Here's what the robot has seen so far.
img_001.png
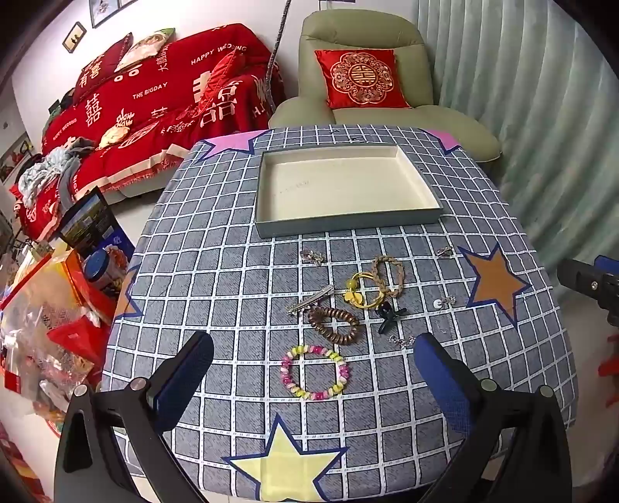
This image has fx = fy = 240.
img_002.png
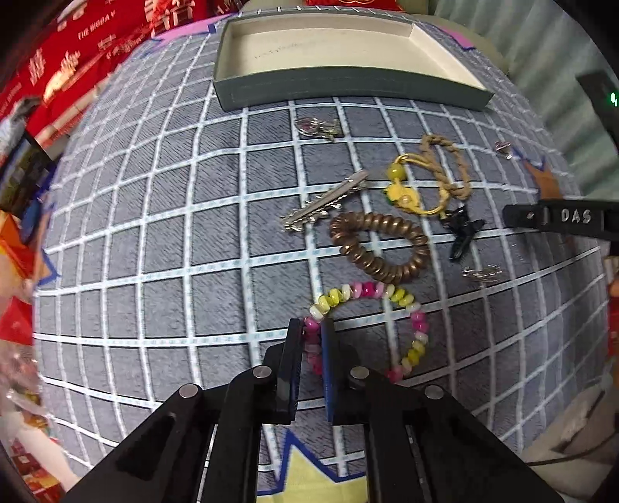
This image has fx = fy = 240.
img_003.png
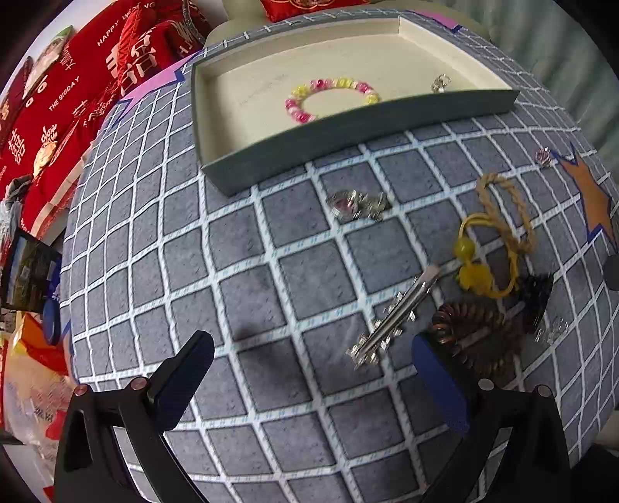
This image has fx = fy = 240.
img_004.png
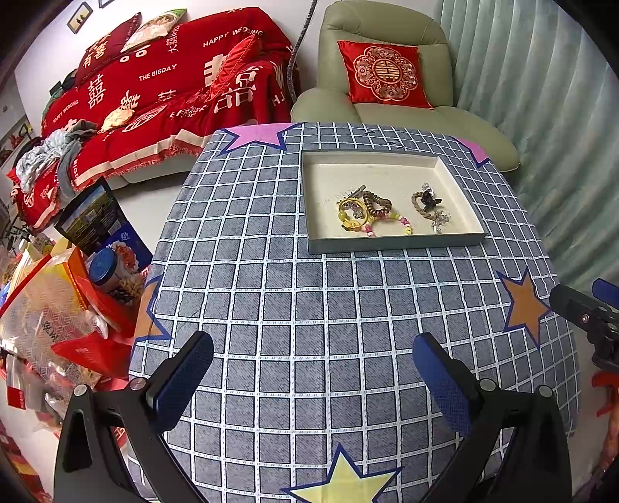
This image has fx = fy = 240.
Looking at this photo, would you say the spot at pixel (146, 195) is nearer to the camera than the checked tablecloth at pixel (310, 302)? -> nope
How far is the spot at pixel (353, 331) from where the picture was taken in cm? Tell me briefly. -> 27.0 cm, roughly.
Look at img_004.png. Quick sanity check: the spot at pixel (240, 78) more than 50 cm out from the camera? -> yep
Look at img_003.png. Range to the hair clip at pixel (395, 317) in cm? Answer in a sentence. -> That's 11.4 cm.
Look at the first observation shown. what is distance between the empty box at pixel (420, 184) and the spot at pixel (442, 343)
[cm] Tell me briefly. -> Just about 29.3 cm.
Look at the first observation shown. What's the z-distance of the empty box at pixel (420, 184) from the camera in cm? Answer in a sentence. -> It's 39.9 cm away.
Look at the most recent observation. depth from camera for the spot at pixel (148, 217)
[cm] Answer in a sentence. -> Its depth is about 108.3 cm.
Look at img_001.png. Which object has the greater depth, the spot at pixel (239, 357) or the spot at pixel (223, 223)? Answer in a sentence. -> It would be the spot at pixel (223, 223).
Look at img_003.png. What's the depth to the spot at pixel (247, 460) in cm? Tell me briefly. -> Maybe 10.3 cm.
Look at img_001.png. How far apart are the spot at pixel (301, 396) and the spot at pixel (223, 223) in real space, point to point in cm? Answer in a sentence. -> That's roughly 29.4 cm.
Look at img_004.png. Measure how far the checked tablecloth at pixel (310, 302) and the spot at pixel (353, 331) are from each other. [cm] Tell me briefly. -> ~6.4 cm
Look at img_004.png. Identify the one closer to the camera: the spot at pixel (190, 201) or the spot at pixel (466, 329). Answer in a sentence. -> That would be the spot at pixel (466, 329).
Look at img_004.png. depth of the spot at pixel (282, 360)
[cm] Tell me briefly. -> 25.3 cm or so.
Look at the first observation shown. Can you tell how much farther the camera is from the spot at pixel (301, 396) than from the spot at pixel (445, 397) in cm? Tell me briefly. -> Just about 15.7 cm.
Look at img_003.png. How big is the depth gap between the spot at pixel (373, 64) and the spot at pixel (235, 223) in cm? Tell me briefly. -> 3.1 cm farther.
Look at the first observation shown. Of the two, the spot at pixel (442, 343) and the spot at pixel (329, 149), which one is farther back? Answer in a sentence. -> I think the spot at pixel (329, 149).
